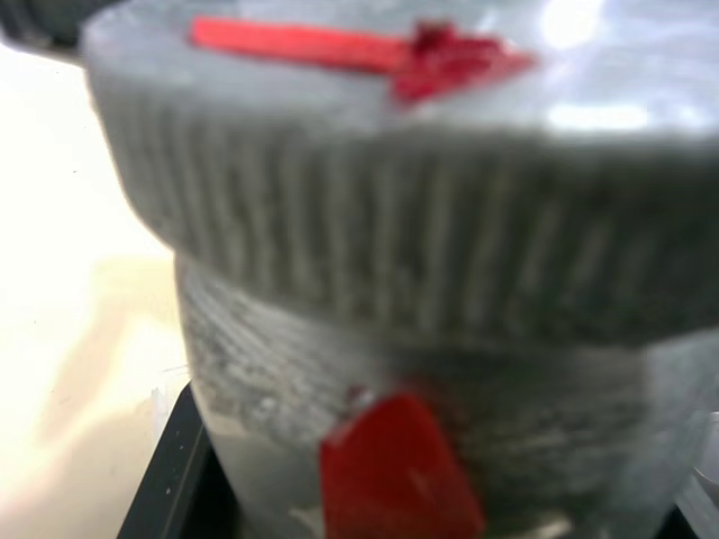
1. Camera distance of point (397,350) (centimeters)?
6.9 cm
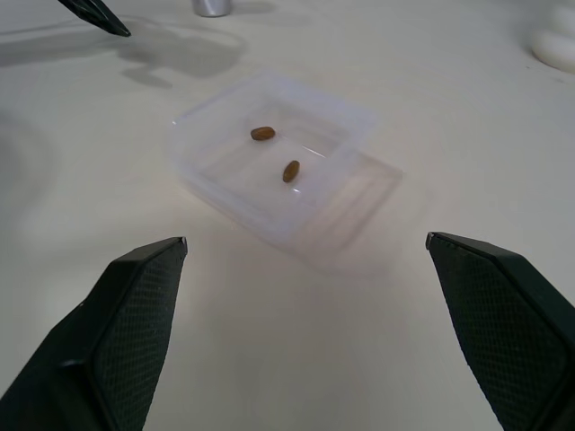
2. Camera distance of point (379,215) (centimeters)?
24.0 cm
